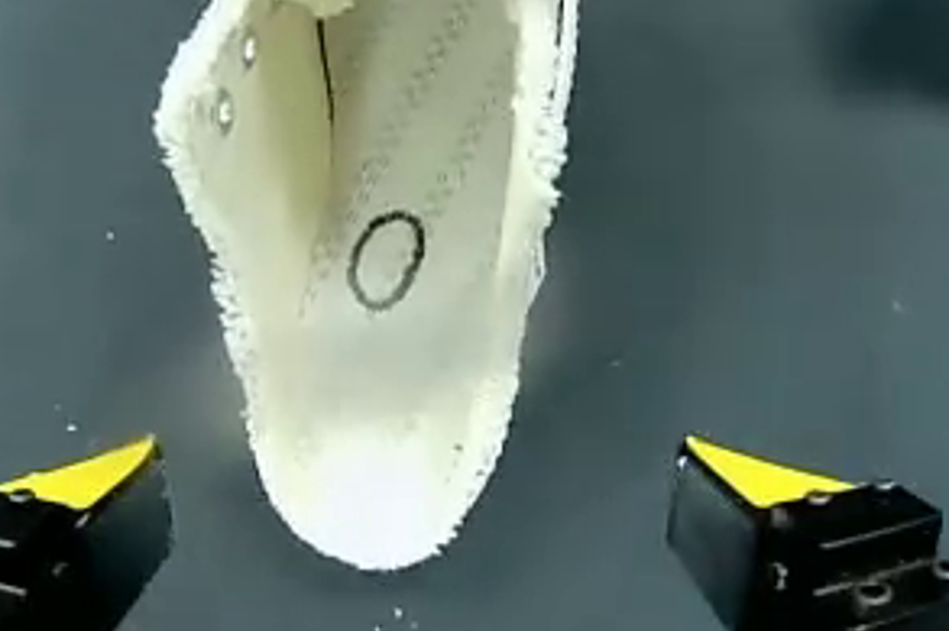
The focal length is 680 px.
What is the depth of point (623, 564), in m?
0.219
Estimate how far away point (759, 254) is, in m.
0.235
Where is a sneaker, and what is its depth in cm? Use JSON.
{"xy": [377, 192], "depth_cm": 22.6}
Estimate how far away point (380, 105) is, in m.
0.230
